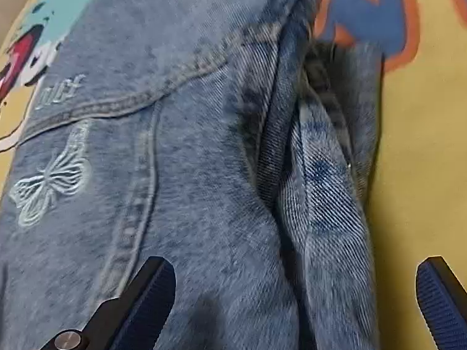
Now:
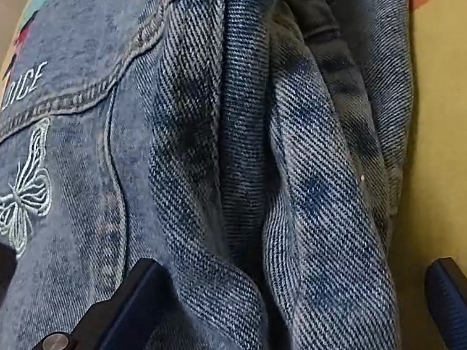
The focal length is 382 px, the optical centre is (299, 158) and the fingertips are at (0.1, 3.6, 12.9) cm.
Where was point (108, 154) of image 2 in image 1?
[152, 146]
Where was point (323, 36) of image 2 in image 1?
[320, 88]
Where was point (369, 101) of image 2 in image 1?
[349, 134]
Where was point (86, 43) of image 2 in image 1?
[124, 64]
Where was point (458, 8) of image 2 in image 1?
[415, 76]
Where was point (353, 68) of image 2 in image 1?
[339, 112]
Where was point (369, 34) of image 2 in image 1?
[351, 90]
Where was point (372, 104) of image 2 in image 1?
[350, 136]
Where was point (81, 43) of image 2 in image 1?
[119, 64]
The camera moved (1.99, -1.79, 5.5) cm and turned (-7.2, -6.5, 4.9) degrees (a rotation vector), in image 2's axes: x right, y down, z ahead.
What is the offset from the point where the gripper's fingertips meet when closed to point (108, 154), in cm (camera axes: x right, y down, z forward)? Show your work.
Match in image 1: (152, 146)
Lens distortion: too large to triangulate
Estimated depth ≈ 11.1 cm
Right of the camera ≈ -6.1 cm
Down from the camera ≈ -0.1 cm
From the fingertips = (right, down, depth) - fingertips = (-6.1, -0.1, 11.1) - (0.1, 3.6, 12.9) = (-6.2, -3.7, -1.8) cm
Between the fingers? no
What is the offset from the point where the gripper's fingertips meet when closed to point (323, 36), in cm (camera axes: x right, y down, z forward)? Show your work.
Match in image 1: (320, 88)
Lens distortion: small
Without the rotation = (320, 88) rotated by (7.2, 6.5, -4.9) degrees = (357, 32)
Shift in x = 357 - 323 = 34 px
Pixels from centre = 357 - 299 = 58 px
Depth = (focal length × move right - pixels from centre × move ahead) / shift = (382 × 1.99 - 58 × 5.5) / 34 = (760.18 - 319) / 34 = 441.18 / 34 = 13.0 cm
Right of the camera = (x - centre x) × depth / focal length = (323 - 299) × 13.0 / 382 = 0.8 cm
Down from the camera = (y - centre y) × depth / focal length = (36 - 158) × 13.0 / 382 = -4.2 cm
From the fingertips = (right, down, depth) - fingertips = (0.8, -4.2, 13.0) - (0.1, 3.6, 12.9) = (0.7, -7.8, 0.1) cm
Between the fingers? no
